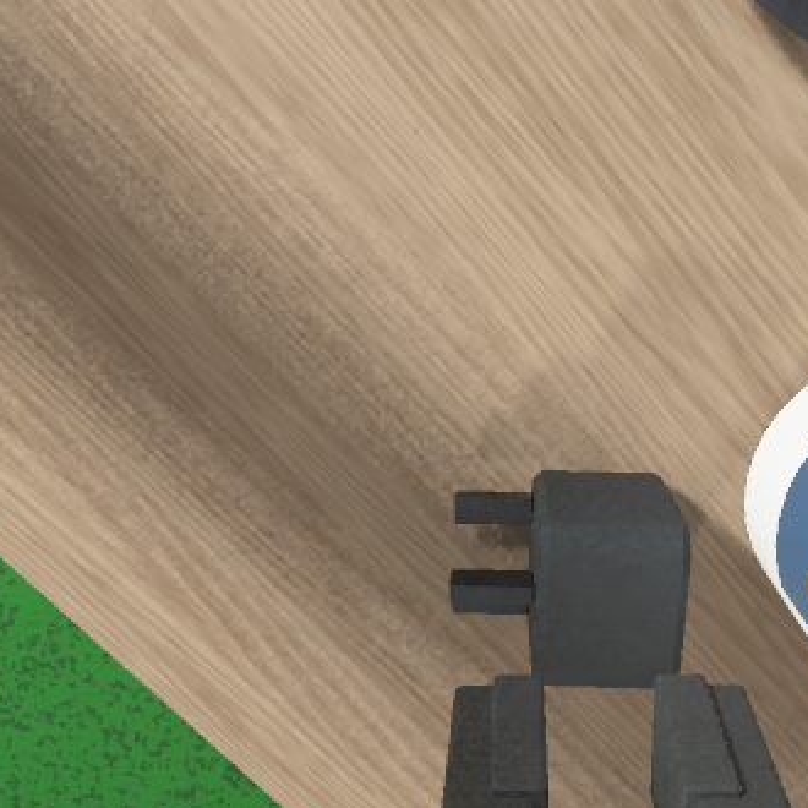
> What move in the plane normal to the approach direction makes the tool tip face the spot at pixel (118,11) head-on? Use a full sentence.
To face the spot at pixel (118,11) head-on, the hand should translate 9.3 cm to the left and 10.4 cm up.
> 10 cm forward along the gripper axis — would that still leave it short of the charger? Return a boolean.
False
